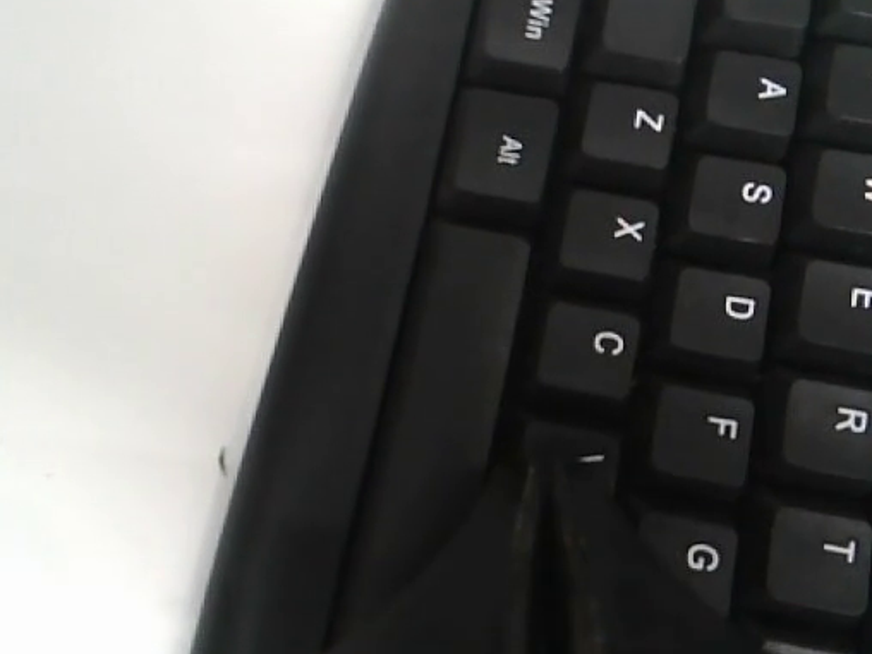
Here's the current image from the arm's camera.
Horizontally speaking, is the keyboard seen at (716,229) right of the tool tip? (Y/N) Y.
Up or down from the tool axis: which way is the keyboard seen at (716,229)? Up.
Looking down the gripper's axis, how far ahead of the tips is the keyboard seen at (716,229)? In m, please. Approximately 0.032 m.
